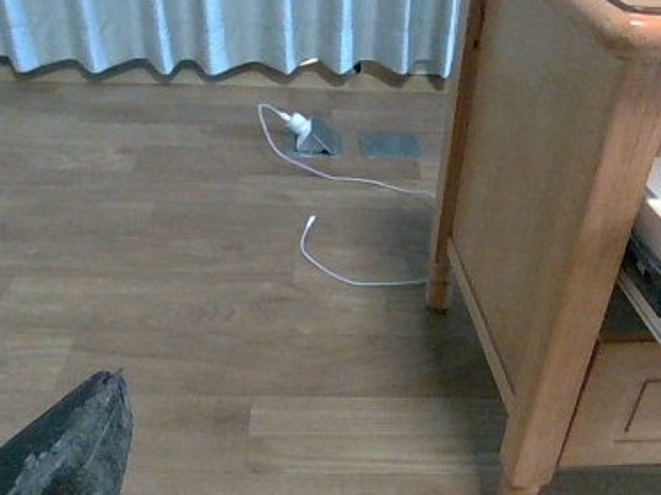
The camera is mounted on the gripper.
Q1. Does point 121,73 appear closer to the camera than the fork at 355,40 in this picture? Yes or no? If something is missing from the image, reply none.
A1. none

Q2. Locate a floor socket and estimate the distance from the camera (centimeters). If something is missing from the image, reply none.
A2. 391,145, 143 centimetres

